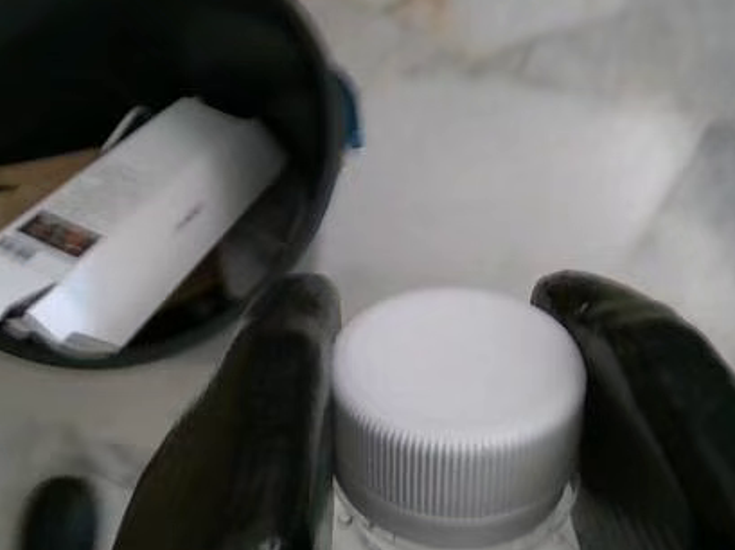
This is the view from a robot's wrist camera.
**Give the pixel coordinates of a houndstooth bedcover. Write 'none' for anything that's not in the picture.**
none

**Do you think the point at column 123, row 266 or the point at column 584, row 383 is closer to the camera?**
point at column 584, row 383

